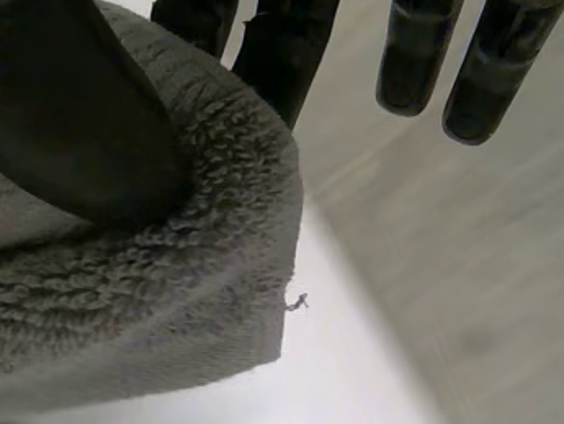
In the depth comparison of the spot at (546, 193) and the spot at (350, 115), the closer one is the spot at (546, 193).
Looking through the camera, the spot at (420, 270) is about 617 mm away.
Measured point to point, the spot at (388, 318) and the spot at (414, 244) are 75 mm apart.
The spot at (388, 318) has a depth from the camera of 628 mm.
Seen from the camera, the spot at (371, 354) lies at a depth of 593 mm.
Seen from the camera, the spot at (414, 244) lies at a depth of 623 mm.
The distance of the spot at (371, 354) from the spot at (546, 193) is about 203 mm.
